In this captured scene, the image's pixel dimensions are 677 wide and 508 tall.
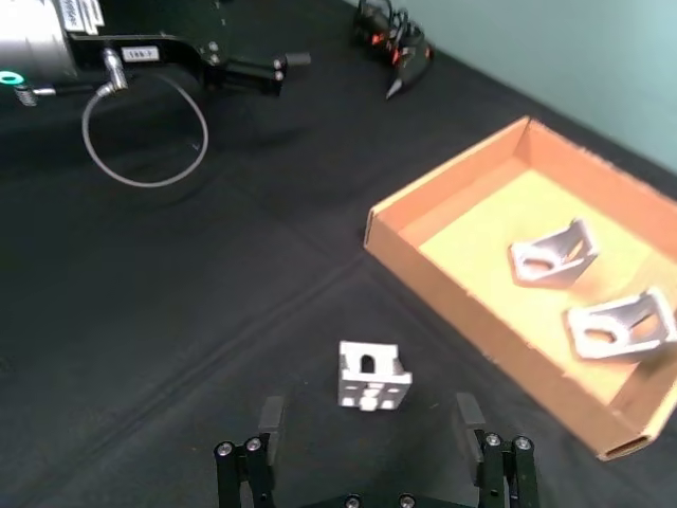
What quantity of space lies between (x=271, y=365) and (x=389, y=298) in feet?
0.304

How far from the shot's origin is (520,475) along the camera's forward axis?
123 mm

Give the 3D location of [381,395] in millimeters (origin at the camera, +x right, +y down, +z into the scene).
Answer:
(23, 75, 223)

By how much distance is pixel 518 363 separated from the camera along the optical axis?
0.247 metres

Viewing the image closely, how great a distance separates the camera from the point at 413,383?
0.253m

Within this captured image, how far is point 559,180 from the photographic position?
0.380m

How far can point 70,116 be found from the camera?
0.377 meters

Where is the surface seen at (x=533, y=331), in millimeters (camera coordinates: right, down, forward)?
(133, 52, 281)

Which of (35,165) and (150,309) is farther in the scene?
(35,165)

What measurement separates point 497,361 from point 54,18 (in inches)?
13.13

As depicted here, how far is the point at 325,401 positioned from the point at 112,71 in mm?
236

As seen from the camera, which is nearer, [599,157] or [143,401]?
[143,401]

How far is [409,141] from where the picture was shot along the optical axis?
40.8 centimetres

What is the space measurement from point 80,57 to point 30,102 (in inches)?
2.62

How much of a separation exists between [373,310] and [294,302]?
5.4 centimetres

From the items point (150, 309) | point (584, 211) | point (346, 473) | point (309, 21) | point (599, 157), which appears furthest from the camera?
point (309, 21)

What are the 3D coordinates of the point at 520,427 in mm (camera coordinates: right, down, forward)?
(107, 101, 243)

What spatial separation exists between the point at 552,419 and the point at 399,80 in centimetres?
35.8

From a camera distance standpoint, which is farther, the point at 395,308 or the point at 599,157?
the point at 599,157

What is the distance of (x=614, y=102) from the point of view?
670 millimetres

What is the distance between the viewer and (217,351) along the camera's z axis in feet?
0.833

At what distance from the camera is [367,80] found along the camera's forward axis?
0.472m

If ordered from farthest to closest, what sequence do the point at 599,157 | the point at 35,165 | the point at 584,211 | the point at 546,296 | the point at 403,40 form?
the point at 403,40 → the point at 599,157 → the point at 584,211 → the point at 35,165 → the point at 546,296
